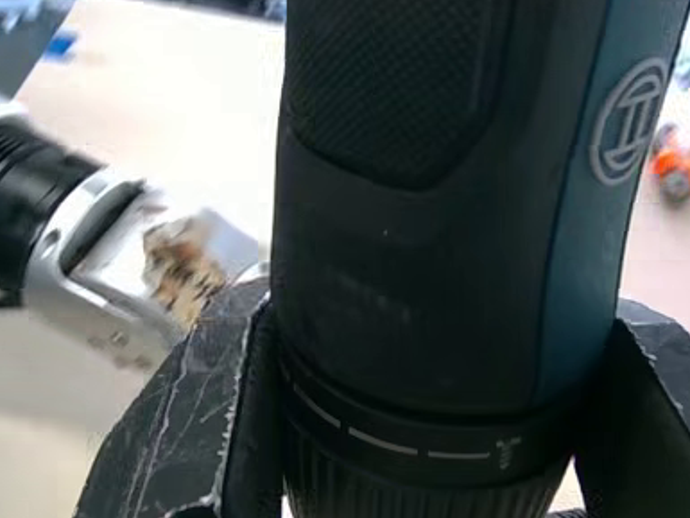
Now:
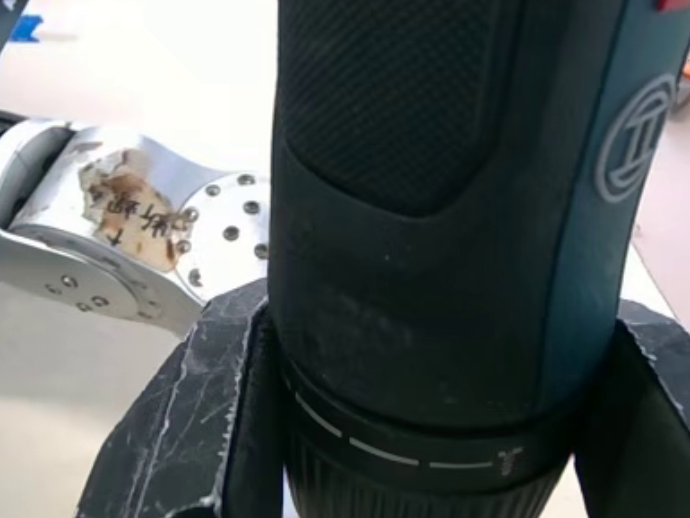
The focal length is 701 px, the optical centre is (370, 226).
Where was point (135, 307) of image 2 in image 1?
hidden
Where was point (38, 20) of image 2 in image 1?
[71, 40]
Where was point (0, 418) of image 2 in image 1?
[16, 434]
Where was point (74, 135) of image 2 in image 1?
moved
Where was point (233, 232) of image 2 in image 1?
hidden
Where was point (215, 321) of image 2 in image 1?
on the gripper
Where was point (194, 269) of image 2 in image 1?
hidden
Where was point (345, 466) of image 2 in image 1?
on the gripper
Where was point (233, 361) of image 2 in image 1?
on the gripper
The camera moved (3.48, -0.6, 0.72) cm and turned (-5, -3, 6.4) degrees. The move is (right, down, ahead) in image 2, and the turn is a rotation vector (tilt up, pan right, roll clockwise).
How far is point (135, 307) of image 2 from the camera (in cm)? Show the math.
Same point in image 1: hidden, so can't triangulate
Estimated depth ≈ 22.7 cm
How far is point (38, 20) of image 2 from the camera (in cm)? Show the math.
Same point in image 1: (71, 40)
Lens distortion: small
Corrected for the turn = (71, 40) rotated by (5, 3, -6.4) degrees = (84, 11)
Disparity in x = 84 − 38 = 46 px
Pixels from centre = 84 − 370 = -286 px
Depth = (focal length × move right − pixels from centre × move ahead) ÷ disparity = (701 × 3.48 − (-286) × 0.72) ÷ 46 = (2439.48 − (-205.92)) ÷ 46 = 2645.4 ÷ 46 = 57.5 cm
